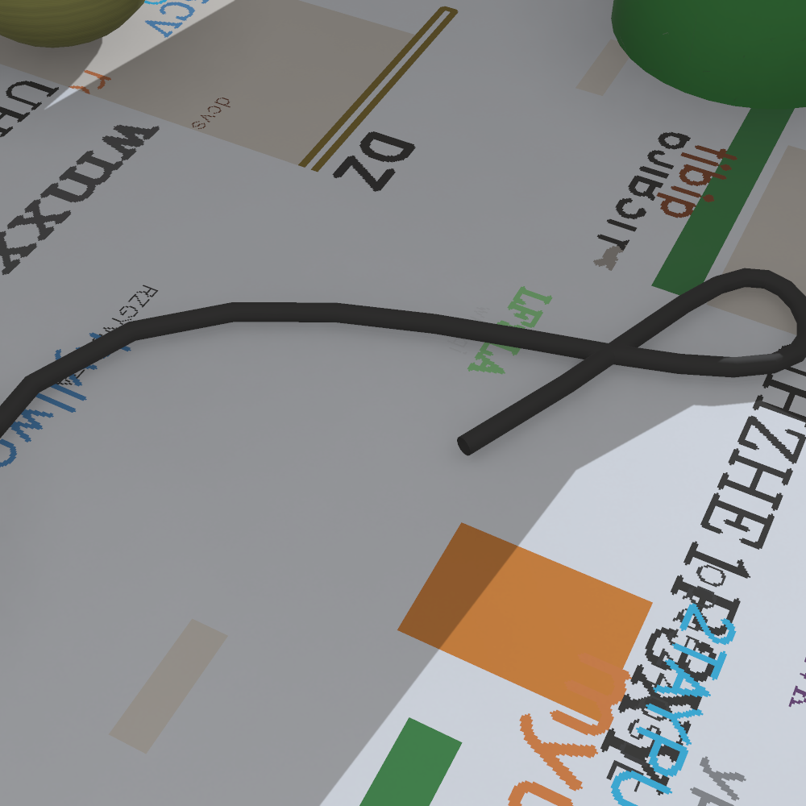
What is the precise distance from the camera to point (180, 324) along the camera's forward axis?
318mm

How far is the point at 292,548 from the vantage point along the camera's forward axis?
27.9 centimetres

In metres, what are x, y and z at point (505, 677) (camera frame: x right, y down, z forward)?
(0.021, 0.056, 0.258)

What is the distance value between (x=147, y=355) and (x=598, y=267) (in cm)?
11.9

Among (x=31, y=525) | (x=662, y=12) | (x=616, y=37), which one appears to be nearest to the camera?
(x=31, y=525)

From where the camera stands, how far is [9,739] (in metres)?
0.249

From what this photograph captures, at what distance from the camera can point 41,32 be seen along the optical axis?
378 millimetres

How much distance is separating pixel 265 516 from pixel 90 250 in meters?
0.102

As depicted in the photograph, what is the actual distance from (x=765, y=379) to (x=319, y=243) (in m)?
0.121

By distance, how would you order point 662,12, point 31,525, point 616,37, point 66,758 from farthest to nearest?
1. point 616,37
2. point 662,12
3. point 31,525
4. point 66,758

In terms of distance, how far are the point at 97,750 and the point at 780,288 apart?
0.200 m

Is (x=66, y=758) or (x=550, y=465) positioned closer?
(x=66, y=758)

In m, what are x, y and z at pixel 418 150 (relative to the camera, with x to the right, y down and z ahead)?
(0.005, -0.073, 0.369)

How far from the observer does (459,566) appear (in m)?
0.276

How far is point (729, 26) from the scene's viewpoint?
365 millimetres

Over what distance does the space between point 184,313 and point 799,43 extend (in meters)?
0.192

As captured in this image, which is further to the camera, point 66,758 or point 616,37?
point 616,37

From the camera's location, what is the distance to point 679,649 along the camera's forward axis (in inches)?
10.34

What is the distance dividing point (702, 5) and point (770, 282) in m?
0.091

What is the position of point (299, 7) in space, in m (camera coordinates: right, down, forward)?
(-0.034, -0.129, 0.418)

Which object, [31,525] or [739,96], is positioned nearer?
[31,525]

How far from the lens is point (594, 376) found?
1.015 ft

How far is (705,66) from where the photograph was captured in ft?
1.240
